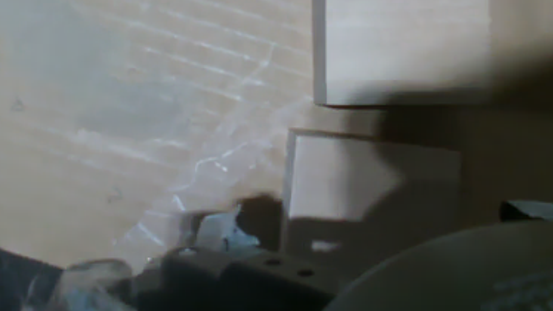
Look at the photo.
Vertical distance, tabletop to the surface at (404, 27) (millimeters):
52
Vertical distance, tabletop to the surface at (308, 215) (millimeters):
57
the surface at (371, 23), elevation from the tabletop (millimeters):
52
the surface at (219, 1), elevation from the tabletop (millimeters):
0
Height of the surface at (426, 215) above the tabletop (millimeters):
56
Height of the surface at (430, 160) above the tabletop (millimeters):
55
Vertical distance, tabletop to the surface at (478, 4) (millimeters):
52
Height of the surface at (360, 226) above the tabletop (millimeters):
56
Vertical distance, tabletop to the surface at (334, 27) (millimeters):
53
